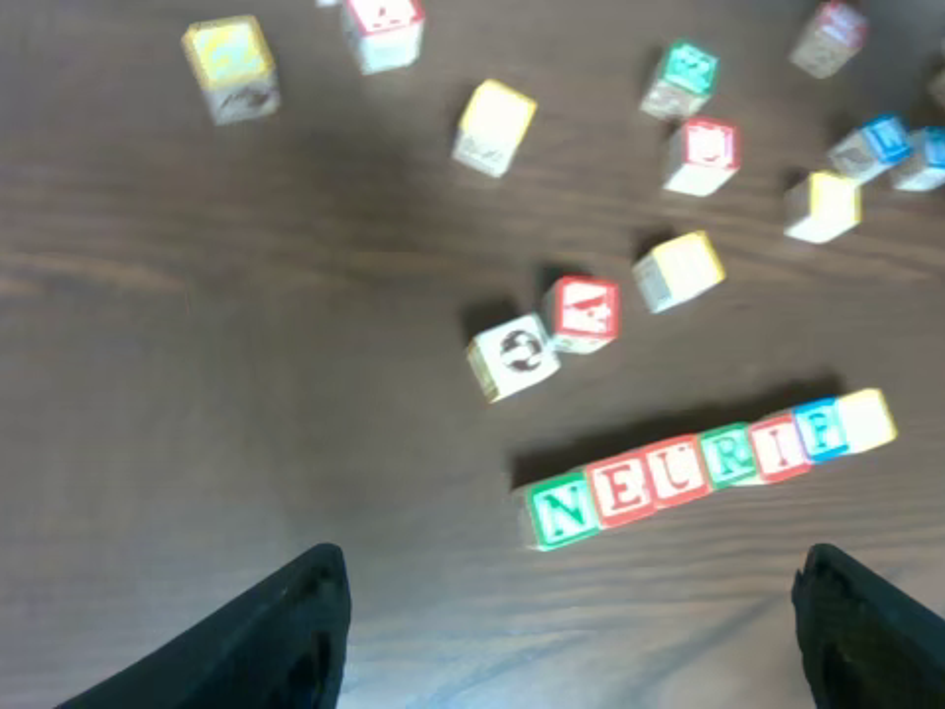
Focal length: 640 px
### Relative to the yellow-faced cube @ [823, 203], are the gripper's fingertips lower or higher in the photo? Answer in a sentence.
In the photo, the gripper's fingertips appear lower than the yellow-faced cube @ [823, 203].

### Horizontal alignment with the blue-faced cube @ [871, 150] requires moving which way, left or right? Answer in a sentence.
From the hand's current position, the blue-faced cube @ [871, 150] is to the right.

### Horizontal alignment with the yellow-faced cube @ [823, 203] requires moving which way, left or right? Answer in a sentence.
From the hand's current position, the yellow-faced cube @ [823, 203] is to the right.

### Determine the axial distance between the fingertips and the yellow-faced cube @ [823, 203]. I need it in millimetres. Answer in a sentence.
The forward distance from the fingertips along the gripper's axis to the yellow-faced cube @ [823, 203] is 310 millimetres.

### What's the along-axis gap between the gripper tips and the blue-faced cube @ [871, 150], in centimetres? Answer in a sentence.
The gripper's remaining advance to be level with the blue-faced cube @ [871, 150] is 35.2 centimetres.

